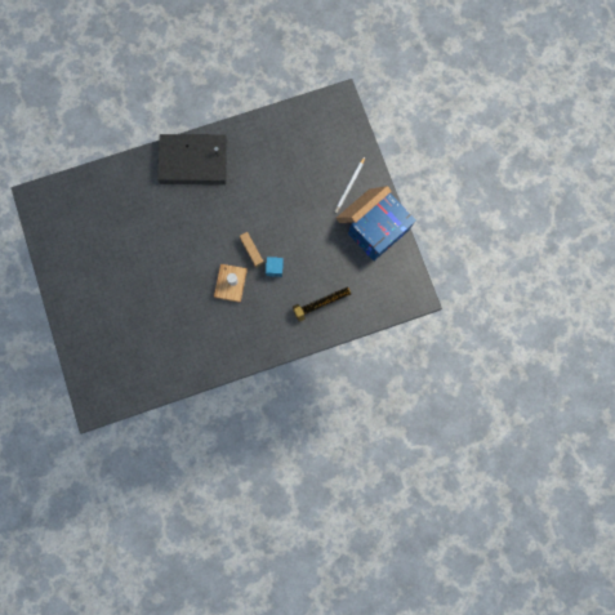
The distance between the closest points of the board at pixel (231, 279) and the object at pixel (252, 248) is 1.8 centimetres.
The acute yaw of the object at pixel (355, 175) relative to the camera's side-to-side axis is 63°.
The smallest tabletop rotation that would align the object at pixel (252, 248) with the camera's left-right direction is 61°.
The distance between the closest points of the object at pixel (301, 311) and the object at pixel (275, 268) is 6.7 centimetres.
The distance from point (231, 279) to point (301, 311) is 15.3 centimetres.
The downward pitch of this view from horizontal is 81°.
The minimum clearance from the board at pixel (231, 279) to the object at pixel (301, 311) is 10.7 centimetres.
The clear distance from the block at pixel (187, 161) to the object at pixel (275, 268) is 18.9 centimetres.
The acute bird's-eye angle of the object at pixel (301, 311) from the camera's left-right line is 24°.
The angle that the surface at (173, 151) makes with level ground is 0°.
